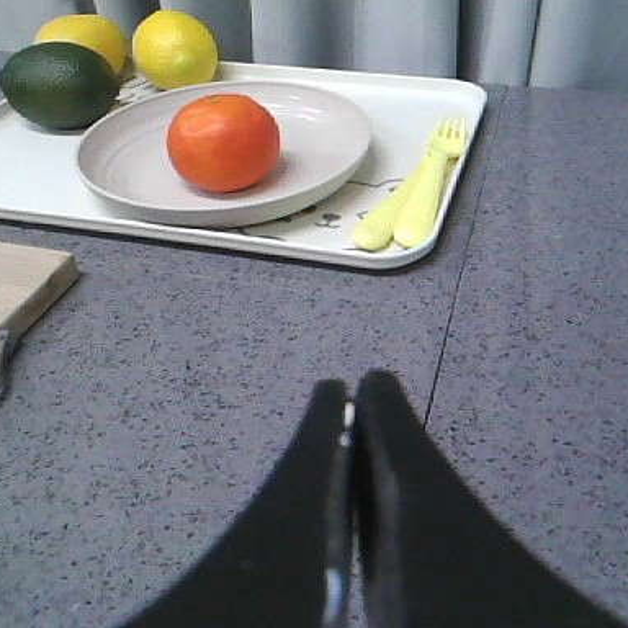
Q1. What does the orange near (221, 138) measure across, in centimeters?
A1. around 7.1cm

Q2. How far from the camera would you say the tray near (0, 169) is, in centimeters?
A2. around 57.8cm

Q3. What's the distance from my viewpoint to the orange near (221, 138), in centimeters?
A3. around 49.4cm

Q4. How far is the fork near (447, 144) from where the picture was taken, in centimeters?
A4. around 56.4cm

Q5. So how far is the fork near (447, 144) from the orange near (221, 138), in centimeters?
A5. around 16.3cm

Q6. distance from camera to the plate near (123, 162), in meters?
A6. around 0.574m

